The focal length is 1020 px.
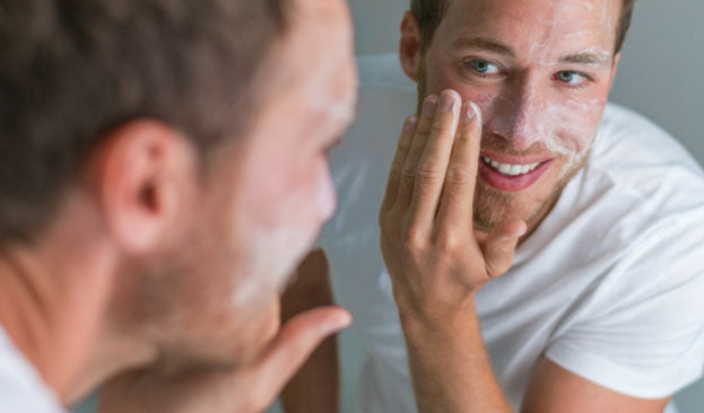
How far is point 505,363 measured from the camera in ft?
3.52

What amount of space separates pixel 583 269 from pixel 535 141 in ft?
0.47

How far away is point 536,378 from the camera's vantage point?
3.29ft

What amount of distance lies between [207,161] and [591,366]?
22.6 inches

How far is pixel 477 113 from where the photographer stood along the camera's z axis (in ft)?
3.02

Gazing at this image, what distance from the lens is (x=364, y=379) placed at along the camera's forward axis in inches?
50.2

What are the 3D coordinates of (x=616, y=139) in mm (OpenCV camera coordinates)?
(279, -71, 1096)

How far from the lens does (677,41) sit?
131 centimetres

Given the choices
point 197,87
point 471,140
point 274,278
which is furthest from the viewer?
point 471,140

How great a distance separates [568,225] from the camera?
1.04 m

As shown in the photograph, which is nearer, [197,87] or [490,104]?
[197,87]

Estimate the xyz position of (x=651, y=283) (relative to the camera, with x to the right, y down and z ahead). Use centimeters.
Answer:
(28, 7, 99)

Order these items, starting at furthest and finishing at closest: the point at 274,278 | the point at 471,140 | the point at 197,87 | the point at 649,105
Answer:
the point at 649,105 > the point at 471,140 > the point at 274,278 > the point at 197,87

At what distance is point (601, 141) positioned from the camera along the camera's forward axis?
1091 mm

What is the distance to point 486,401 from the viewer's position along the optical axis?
2.95 ft

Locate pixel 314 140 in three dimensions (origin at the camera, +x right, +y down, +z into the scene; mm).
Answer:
(-20, -35, 543)

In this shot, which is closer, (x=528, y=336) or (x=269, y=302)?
(x=269, y=302)

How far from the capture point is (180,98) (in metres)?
0.47

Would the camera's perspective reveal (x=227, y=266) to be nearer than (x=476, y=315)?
Yes

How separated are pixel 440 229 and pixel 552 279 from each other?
19 centimetres

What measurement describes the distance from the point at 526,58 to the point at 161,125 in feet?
1.80

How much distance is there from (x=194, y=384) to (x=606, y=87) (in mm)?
523

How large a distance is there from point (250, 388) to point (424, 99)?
409mm
